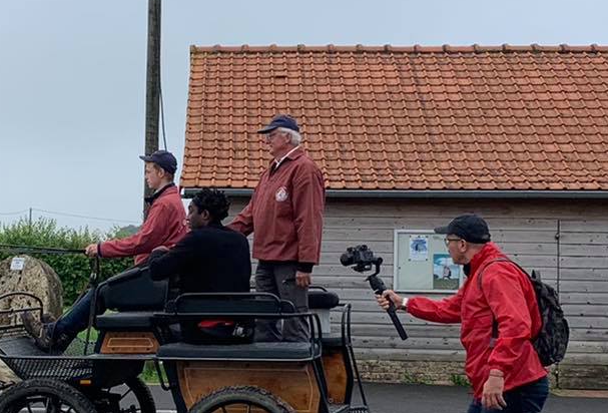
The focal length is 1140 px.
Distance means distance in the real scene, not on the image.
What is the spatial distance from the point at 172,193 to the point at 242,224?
514 mm

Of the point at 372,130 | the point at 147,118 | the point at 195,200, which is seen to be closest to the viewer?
the point at 195,200

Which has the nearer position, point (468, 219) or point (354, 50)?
point (468, 219)

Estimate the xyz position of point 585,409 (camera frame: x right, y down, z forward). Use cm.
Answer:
(315, 229, 1311)

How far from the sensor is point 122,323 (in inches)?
275

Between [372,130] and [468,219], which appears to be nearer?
[468,219]

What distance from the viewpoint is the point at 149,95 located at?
14467 millimetres

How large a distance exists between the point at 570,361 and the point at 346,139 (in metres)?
4.41

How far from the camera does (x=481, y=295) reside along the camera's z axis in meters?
5.80

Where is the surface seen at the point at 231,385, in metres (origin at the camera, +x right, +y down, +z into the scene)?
(-0.43, 1.07, 6.78)

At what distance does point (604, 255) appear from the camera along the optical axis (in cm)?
1597

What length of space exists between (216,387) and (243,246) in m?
0.87

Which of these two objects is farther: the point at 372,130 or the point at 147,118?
the point at 372,130

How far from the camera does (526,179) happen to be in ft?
52.1

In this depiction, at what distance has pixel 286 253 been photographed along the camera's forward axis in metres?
7.09

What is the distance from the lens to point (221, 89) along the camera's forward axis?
18.2m

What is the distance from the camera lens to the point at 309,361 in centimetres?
660

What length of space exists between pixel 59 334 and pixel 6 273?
4.24 meters

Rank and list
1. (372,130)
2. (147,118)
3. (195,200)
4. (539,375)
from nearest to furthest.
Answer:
(539,375), (195,200), (147,118), (372,130)

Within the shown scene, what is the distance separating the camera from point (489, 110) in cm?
1777

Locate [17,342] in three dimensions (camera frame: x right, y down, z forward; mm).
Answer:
(-1924, 912, 7513)

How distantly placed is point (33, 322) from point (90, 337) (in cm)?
41

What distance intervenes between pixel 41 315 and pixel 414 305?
2994 mm
